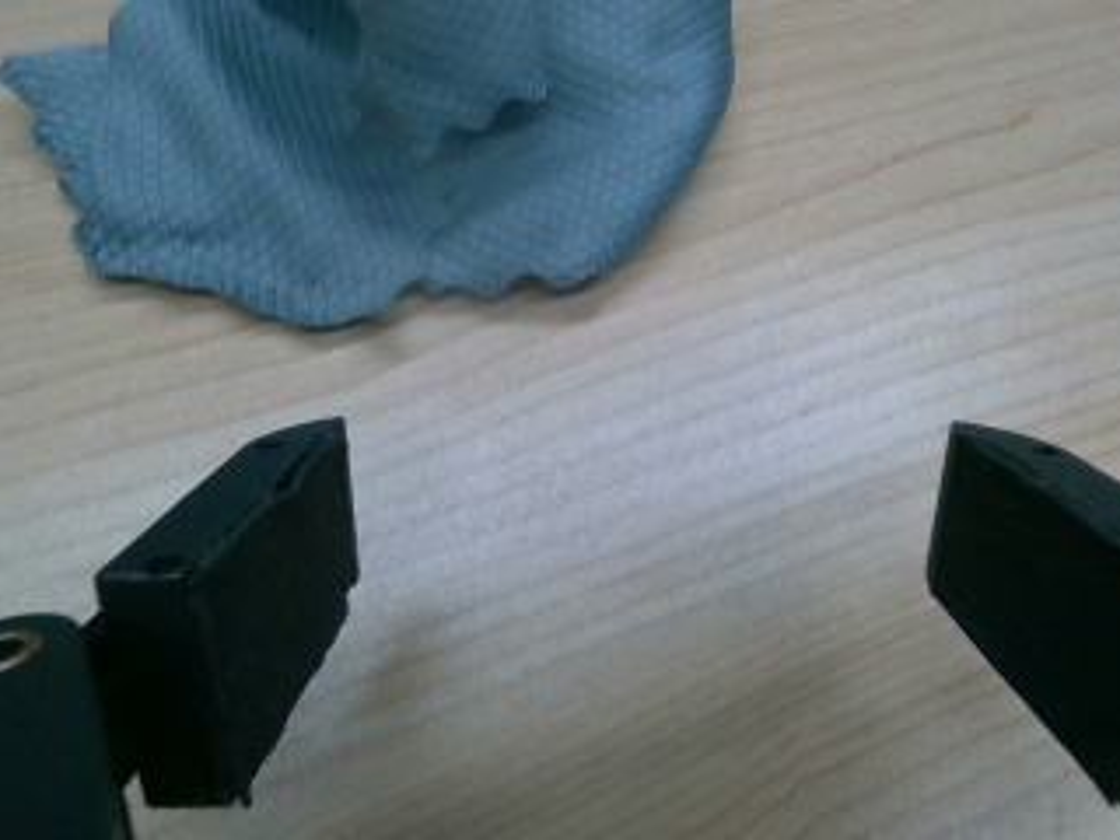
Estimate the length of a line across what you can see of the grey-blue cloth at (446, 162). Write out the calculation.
Real span ≈ 13.0 cm
Edge pixels: (57, 162), (694, 162)
Span in the image = 694 - 57 = 637 px
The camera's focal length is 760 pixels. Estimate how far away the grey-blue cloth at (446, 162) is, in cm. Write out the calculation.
Distance from the camera = focal length × real span / span in the image = 760 × 13.0 / 637 = 15.5 cm
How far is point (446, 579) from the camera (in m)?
0.12
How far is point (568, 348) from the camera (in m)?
0.14
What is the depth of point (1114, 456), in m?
0.13
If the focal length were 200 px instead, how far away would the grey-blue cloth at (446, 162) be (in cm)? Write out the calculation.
Distance from the camera = focal length × real span / span in the image = 200 × 13.0 / 637 = 4.1 cm
